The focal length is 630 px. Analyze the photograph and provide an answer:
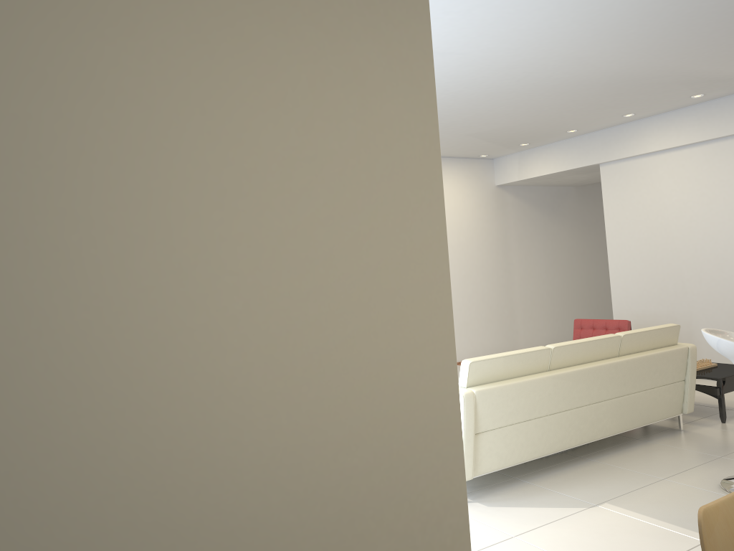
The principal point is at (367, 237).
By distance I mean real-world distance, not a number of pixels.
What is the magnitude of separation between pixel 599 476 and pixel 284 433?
348cm

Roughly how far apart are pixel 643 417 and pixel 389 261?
13.2ft

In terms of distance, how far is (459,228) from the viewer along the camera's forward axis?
9.70 metres

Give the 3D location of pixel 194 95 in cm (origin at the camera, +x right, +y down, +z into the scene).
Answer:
(-46, -38, 170)

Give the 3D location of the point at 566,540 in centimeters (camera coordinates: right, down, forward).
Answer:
(110, 166, 349)

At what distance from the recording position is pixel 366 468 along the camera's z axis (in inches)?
74.2

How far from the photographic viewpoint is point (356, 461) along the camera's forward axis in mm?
1868

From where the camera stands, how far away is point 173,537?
1.58 meters

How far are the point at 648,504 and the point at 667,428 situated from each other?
1.84 meters

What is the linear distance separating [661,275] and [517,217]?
2.89 metres

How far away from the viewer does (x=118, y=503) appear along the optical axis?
5.00 ft

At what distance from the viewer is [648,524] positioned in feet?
11.9

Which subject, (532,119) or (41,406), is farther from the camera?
(532,119)

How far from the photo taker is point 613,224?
27.6ft

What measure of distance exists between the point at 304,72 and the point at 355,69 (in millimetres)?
178

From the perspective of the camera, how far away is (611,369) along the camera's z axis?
15.8 ft

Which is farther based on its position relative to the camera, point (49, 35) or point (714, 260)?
point (714, 260)

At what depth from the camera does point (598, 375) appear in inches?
186

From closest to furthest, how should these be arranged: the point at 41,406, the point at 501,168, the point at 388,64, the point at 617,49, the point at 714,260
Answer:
1. the point at 41,406
2. the point at 388,64
3. the point at 617,49
4. the point at 714,260
5. the point at 501,168

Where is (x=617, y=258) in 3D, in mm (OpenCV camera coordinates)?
(3306, 272, 8375)

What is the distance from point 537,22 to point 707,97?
143 inches

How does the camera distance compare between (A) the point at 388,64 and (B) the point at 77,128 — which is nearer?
(B) the point at 77,128

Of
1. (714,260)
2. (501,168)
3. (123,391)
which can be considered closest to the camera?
(123,391)
